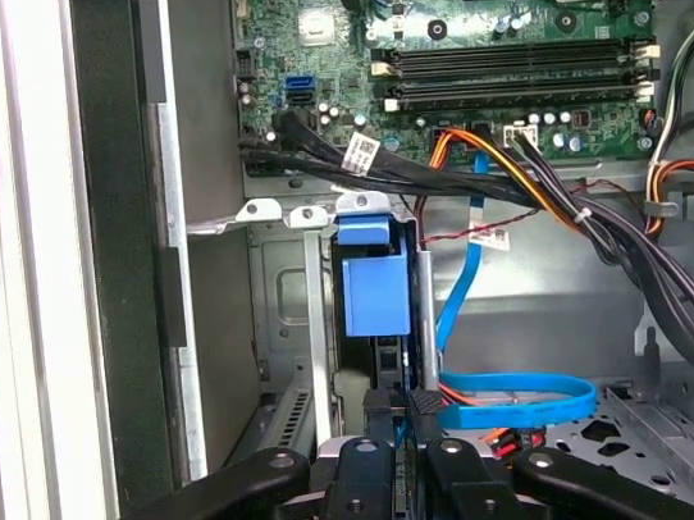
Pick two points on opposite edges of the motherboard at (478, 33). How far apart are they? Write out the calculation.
Physical size: about 24.7 cm
Endpoints: (234, 33), (652, 33)
Size in pixels = 652 - 234 = 418 px
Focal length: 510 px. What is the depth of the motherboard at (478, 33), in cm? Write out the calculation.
Depth = focal length * physical size / size in pixels = 510 * 24.7 / 418 = 30.1 cm
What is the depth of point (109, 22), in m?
0.150
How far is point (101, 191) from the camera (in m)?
0.153
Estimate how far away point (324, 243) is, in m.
0.173
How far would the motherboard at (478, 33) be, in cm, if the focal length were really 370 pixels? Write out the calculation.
Depth = focal length * physical size / size in pixels = 370 * 24.7 / 418 = 21.9 cm
